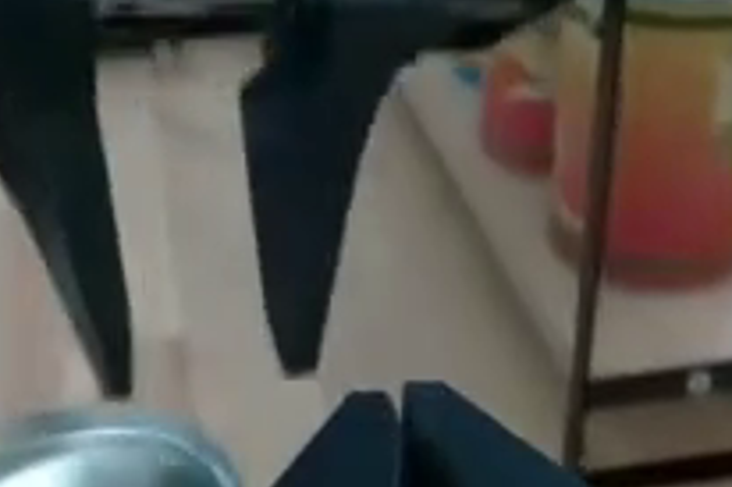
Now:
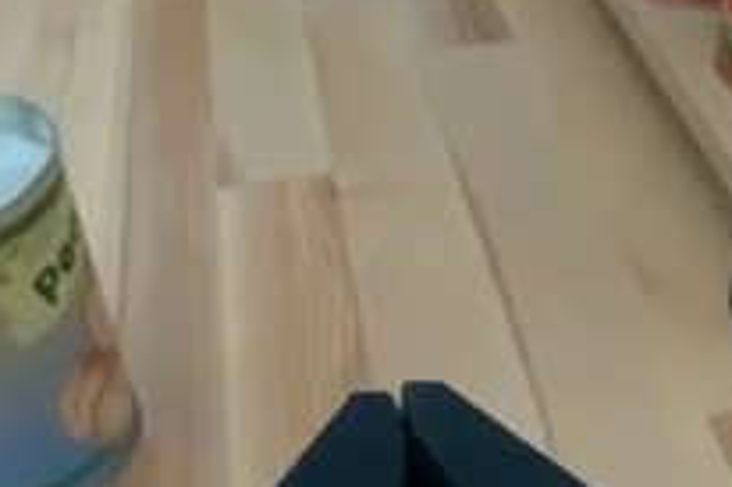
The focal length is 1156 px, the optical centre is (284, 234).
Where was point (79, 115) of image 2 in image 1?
out of view
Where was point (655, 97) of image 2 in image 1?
[495, 263]
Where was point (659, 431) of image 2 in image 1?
out of view
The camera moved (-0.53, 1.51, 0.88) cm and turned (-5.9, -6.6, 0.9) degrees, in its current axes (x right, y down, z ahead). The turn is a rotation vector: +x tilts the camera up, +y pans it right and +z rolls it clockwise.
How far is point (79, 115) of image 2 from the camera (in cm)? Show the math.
In image 1: out of view, so can't triangulate
Depth ≈ 48.7 cm
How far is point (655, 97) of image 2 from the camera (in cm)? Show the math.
In image 1: (495, 263)
Lens distortion: small
With the camera's turn undone = (495, 263) rotated by (5.9, 6.6, -0.9) degrees = (637, 138)
Disparity in y = 138 - 97 = 41 px
Pixels from centre = 138 - 234 = -96 px
Depth = (focal length * move down - pixels from centre * move ahead) / disparity = (1156 * 1.51 - (-96) * 0.88) / 41 = (1745.56 - (-84.48)) / 41 = 1830.04 / 41 = 44.6 cm
